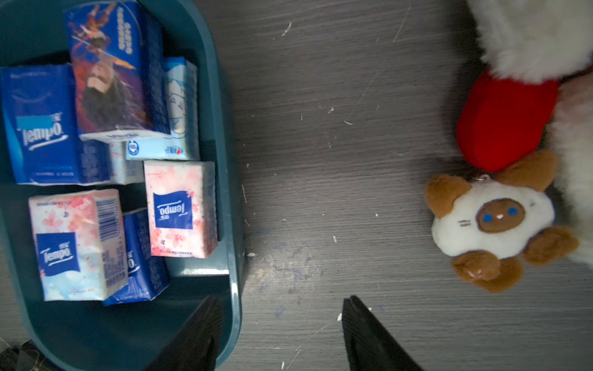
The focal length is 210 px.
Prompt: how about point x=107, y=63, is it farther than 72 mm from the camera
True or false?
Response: true

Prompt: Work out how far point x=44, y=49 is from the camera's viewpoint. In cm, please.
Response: About 14.2 cm from the camera.

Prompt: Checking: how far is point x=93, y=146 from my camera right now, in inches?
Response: About 5.9 in from the camera.

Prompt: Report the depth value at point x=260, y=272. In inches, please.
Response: Point x=260, y=272 sits about 8.1 in away.

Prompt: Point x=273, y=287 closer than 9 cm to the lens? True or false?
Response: false

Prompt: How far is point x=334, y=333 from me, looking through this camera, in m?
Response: Depth: 0.206 m.

